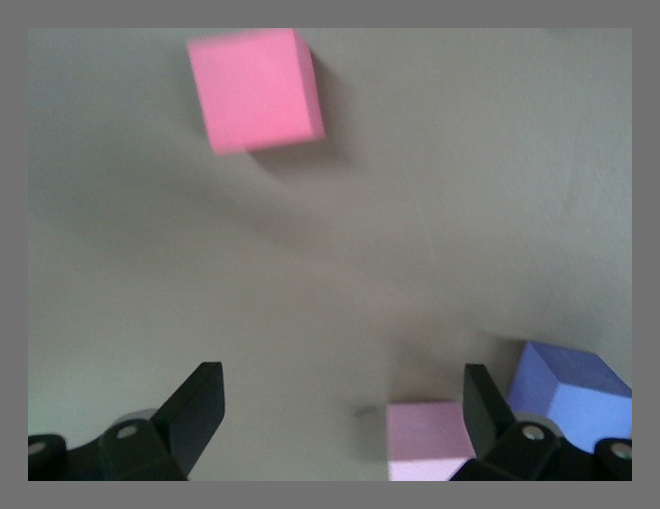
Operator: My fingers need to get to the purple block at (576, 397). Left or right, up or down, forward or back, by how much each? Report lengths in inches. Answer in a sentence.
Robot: The three-part move needed to put the fingertips on the purple block at (576, 397) is 5.9 inches to the right, 2.3 inches down and 4.2 inches forward.
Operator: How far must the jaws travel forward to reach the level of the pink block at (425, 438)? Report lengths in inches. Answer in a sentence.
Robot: Moving straight along its axis, the tool tip reaches the level of the pink block at (425, 438) after 5.4 inches.
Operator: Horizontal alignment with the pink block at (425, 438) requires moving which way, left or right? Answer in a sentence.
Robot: The pink block at (425, 438) lies to the gripper's right.
